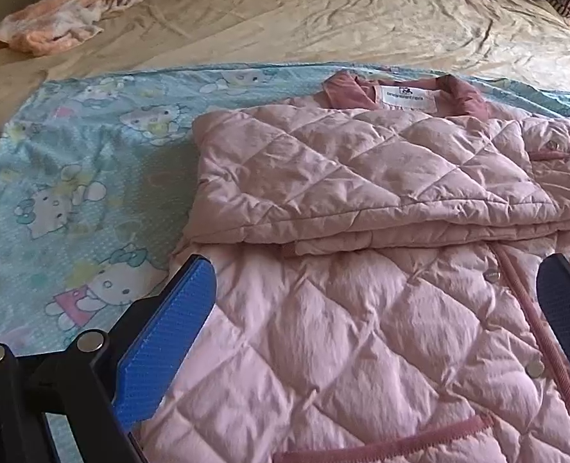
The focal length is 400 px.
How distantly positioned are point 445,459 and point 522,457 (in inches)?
2.23

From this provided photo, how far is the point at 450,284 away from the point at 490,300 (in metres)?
0.037

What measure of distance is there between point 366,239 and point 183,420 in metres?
0.207

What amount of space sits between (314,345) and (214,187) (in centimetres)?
16.5

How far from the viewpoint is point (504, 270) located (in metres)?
0.315

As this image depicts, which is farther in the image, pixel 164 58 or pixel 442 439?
pixel 164 58

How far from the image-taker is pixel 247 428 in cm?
23.9

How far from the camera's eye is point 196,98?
1.834ft

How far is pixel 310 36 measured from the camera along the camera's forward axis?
0.743m

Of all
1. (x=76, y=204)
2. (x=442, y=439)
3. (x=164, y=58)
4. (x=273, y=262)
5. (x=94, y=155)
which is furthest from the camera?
(x=164, y=58)

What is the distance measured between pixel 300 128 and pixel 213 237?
0.145m

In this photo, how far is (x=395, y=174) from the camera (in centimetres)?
33.2

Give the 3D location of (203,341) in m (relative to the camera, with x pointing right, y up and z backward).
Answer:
(-0.061, -0.081, -0.277)

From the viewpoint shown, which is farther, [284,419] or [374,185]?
[374,185]

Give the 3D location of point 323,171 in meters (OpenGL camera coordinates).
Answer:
(0.034, 0.053, -0.344)

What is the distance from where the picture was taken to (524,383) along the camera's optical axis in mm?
236

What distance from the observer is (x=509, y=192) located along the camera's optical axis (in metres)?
0.331

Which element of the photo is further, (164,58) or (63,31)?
(63,31)

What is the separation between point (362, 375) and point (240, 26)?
0.769 meters

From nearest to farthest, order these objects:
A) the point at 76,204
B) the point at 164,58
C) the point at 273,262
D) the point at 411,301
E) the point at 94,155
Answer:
the point at 411,301
the point at 273,262
the point at 76,204
the point at 94,155
the point at 164,58

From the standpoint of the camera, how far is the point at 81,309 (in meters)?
0.323

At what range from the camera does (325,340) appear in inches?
11.09

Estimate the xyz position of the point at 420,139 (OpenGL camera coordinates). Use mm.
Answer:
(133, 89, -365)
